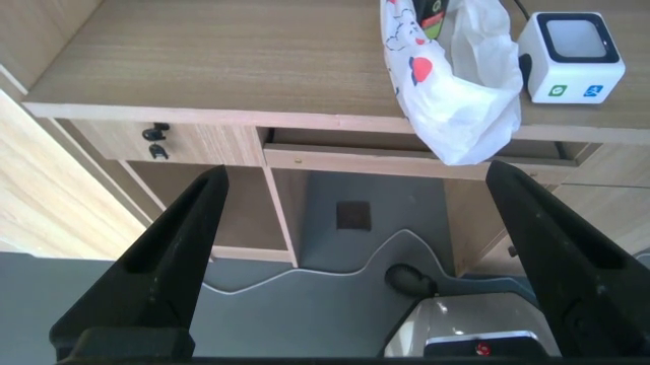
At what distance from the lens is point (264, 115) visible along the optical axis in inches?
17.21

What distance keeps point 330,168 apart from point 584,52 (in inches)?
14.73

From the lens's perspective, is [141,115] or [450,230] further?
[450,230]

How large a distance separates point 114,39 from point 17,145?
23.4cm

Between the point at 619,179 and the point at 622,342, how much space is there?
636 millimetres

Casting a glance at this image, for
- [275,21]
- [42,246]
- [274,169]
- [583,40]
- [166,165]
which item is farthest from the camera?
[42,246]

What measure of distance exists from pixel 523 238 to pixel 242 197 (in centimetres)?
98.1

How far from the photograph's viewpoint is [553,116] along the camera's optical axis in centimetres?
42.5

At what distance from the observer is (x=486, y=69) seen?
421 millimetres

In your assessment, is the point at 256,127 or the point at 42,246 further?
the point at 42,246

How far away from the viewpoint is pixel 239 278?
102.1 cm

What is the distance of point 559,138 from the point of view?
1.425 feet

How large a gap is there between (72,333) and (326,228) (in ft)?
3.391

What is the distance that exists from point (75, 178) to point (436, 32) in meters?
0.678

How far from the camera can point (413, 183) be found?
3.852 feet

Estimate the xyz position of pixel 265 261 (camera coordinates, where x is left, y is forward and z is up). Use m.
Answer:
(0.171, 1.046, -0.222)

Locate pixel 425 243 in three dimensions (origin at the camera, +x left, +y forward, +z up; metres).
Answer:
(-0.337, 1.059, -0.171)

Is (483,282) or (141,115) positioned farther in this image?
(483,282)

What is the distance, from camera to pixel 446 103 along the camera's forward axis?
32.8 centimetres

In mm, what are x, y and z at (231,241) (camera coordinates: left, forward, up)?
(259, 968, -149)

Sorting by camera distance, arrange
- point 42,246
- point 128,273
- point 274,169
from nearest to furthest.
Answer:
1. point 128,273
2. point 274,169
3. point 42,246

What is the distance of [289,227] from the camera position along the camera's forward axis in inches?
33.04

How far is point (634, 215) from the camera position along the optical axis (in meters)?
0.644
